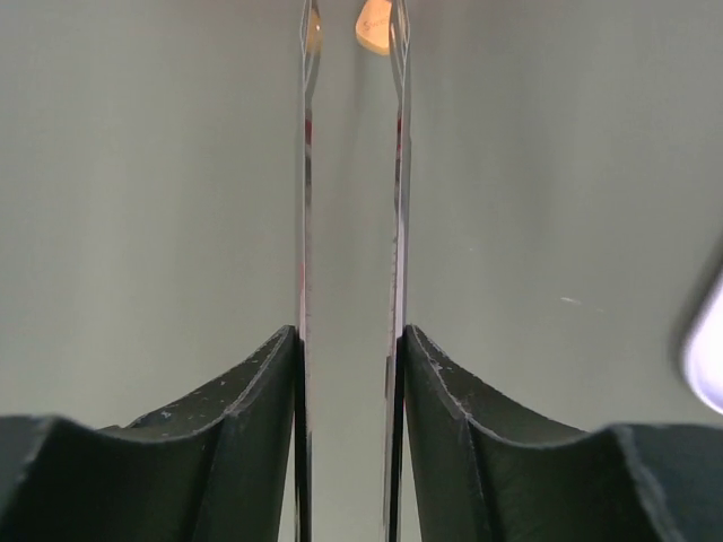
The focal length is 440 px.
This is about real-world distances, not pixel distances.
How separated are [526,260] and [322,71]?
0.17 m

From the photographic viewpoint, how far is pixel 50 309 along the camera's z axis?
0.31 metres

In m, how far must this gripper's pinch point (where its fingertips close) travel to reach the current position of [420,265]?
0.14

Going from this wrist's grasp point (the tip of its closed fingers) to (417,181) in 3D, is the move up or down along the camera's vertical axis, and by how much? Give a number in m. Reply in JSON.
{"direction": "up", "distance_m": 0.077}

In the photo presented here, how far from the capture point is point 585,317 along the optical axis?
0.875 feet

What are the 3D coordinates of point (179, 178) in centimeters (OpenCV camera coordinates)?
(-11.9, -6.2, 28.7)

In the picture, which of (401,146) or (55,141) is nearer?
(401,146)

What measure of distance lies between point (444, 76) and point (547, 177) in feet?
0.28

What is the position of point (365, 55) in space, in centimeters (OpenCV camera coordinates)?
(0.2, -13.2, 26.6)

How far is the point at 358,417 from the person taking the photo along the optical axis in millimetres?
289

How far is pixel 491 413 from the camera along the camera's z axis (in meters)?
0.08

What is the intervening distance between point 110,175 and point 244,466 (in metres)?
0.28

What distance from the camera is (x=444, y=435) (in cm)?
8.1

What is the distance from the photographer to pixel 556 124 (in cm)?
25.8

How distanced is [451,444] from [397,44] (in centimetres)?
25.2

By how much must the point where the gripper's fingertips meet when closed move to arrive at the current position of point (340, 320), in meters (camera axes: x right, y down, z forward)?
(-0.010, 0.009, 0.134)

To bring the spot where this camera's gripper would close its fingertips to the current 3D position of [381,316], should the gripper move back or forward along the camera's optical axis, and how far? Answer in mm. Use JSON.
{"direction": "forward", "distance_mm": 130}

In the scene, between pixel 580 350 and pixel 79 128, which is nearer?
pixel 580 350

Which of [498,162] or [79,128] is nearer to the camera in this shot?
[498,162]

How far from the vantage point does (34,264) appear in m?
0.30

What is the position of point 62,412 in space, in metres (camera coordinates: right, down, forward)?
(-0.215, 0.099, 0.315)

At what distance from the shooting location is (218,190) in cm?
28.5

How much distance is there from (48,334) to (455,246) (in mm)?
288

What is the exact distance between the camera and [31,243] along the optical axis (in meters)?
0.30

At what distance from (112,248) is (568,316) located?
0.30m
